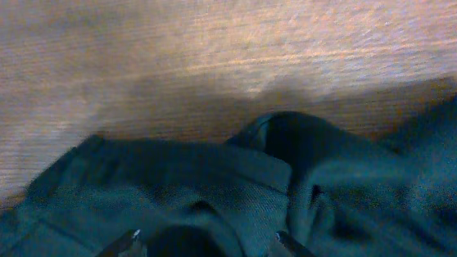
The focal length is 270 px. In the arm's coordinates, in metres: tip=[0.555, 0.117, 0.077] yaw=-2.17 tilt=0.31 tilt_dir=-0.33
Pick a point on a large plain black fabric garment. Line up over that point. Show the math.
Large plain black fabric garment: at (365, 197)
Going straight down, the gripper lands at: (211, 207)
Offset right in the picture ≈ 0.082 m
Offset up in the picture ≈ 0.002 m
Picture right, in the arm's axes = (cos(yaw), sin(yaw)) = (cos(-2.17), sin(-2.17)) = (-0.564, -0.826)
Picture up, in the arm's axes = (-sin(yaw), cos(yaw)) = (0.826, -0.564)
Move = offset right * picture right + offset up * picture up = 0.082 * (-0.564, -0.826) + 0.002 * (0.826, -0.564) = (-0.045, -0.069) m
Target = tip + move = (0.555, 0.117) + (-0.045, -0.069) = (0.510, 0.048) m
Length of the move = sqrt((-0.045)^2 + (-0.069)^2) = 0.082 m
Already lined up (within 0.02 m)? 0.082 >= 0.02, so no
